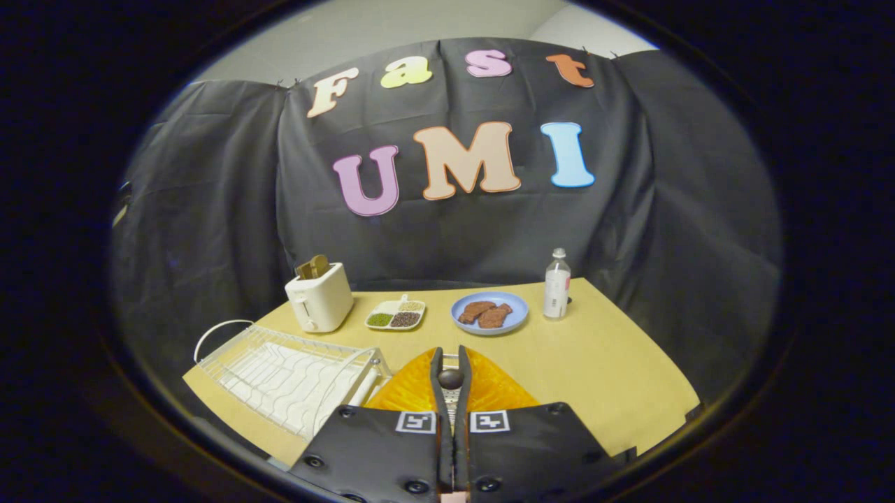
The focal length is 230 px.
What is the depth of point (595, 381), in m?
0.30
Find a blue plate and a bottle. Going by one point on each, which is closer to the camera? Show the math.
Blue plate: pixel (498, 297), depth ≈ 64.2 cm
Bottle: pixel (557, 278), depth ≈ 49.7 cm
Compare the depths: 49.7 < 64.2
Closer: bottle
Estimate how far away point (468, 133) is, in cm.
72.7
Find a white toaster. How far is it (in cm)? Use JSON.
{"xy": [321, 299], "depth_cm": 53.3}
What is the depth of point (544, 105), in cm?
64.3
